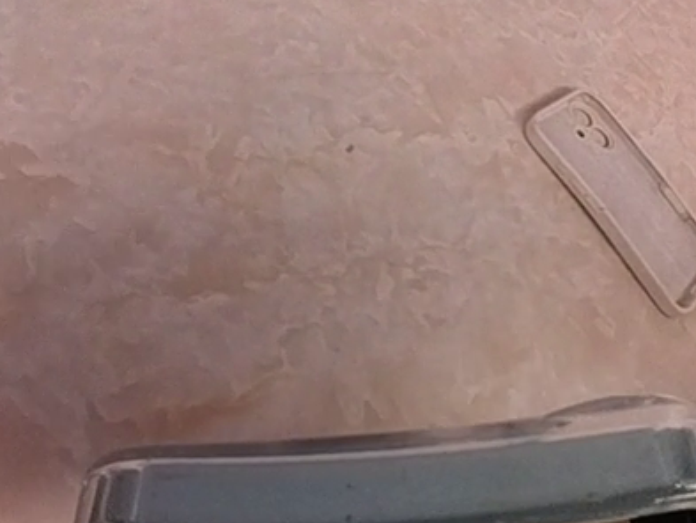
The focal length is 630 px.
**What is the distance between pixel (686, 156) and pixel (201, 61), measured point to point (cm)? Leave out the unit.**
34.6

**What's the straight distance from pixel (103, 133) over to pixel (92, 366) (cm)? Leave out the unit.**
10.5

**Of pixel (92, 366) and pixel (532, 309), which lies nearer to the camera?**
pixel (92, 366)

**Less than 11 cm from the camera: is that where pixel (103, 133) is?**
No.

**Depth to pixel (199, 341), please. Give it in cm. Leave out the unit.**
24.1

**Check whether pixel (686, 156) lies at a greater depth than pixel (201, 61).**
Yes.

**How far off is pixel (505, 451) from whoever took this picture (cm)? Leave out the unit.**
5.4

